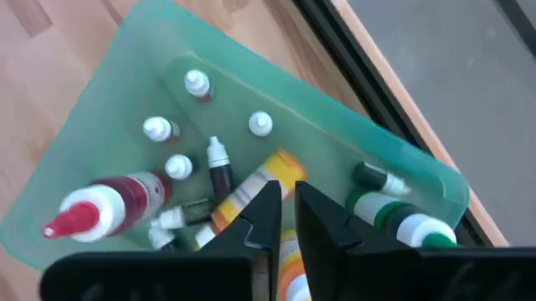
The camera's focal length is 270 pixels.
<question>I need to line up with the yellow-orange bottle at column 295, row 270. How far sideways?</question>
<answer>Right 0.7 cm</answer>
<question>How far does the hand need to go straight ahead to be even with the yellow-orange bottle at column 295, row 270?
[1] 3.5 cm
[2] 1.8 cm</question>
<answer>1</answer>
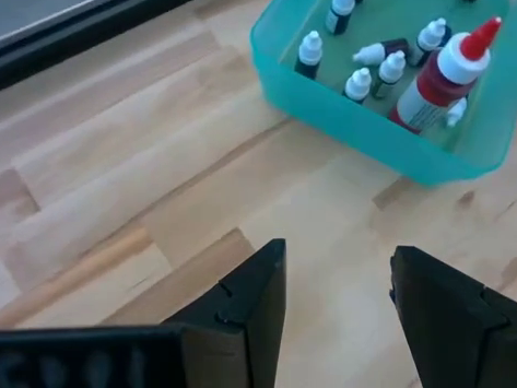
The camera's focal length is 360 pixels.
<question>I need to line up with the larger red bottle. How far sideways?
[1] right 7.6 cm
[2] left 7.6 cm</question>
<answer>1</answer>
<question>How far does the hand need to go straight ahead to be even with the teal tray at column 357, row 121?
[1] 14.9 cm
[2] 7.9 cm</question>
<answer>1</answer>
